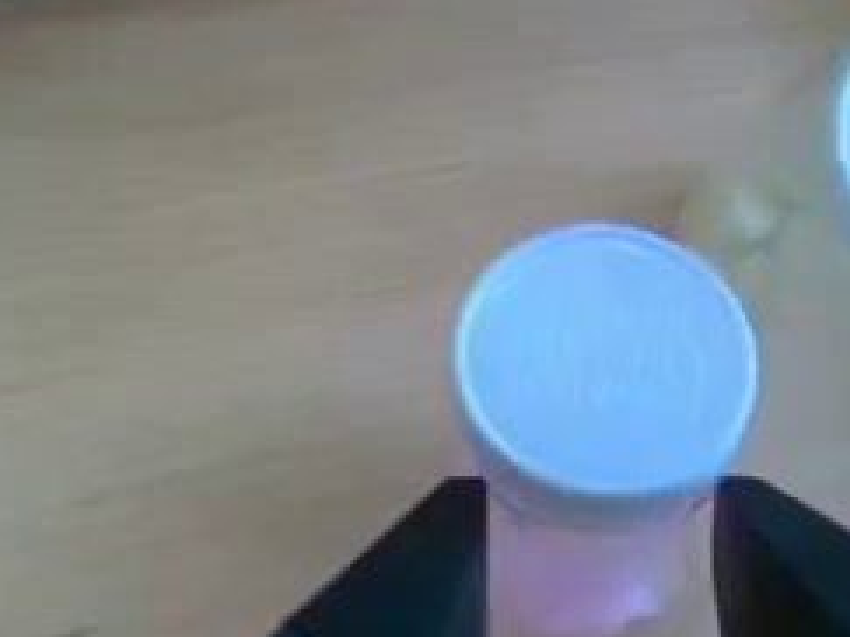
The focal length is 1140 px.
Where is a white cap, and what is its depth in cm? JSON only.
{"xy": [606, 348], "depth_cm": 9.7}
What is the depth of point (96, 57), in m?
0.157
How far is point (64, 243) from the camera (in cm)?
15.4
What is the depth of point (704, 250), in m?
0.160
